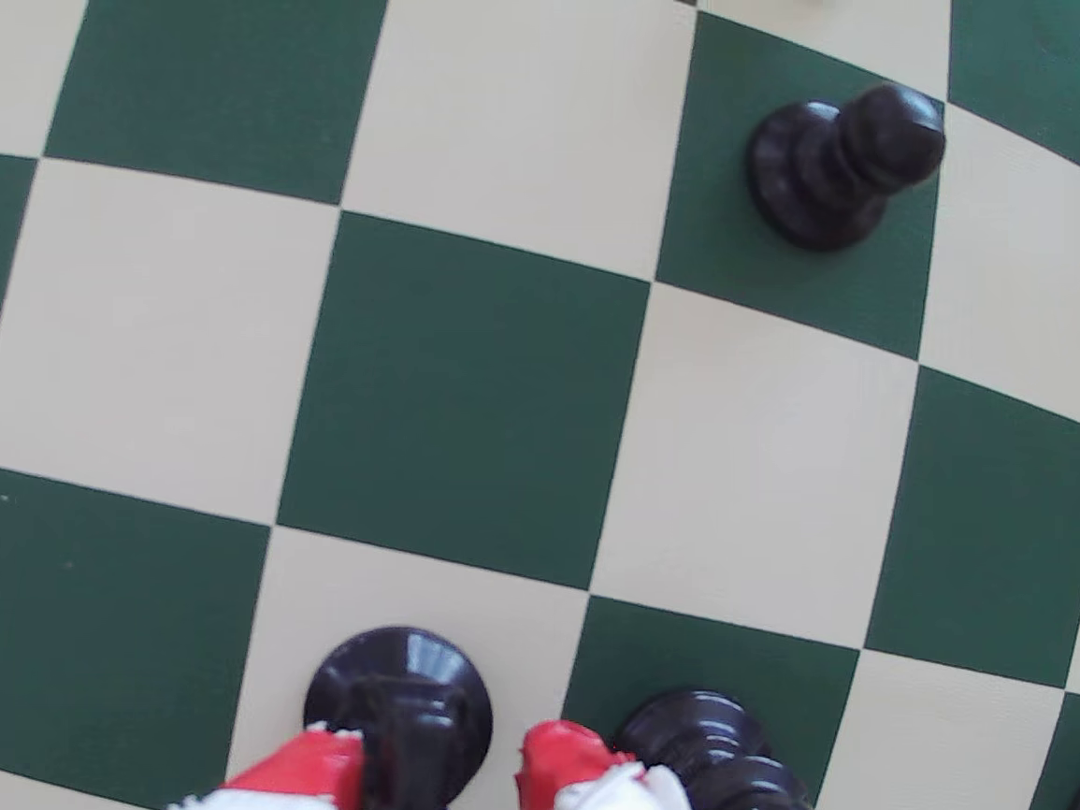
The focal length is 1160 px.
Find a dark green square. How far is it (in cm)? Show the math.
Pixel: (464, 397)
Edges: (308, 367), (620, 434)
Size in pixels = sqrt((620 - 308)^2 + (434 - 367)^2) = 319 px
Real size ≈ 3.6 cm
Depth = focal length * real size / size in pixels = 1160 * 3.6 / 319 = 13.1 cm
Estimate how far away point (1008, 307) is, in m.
0.13
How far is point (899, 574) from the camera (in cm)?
13.5
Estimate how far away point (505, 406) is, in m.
0.13
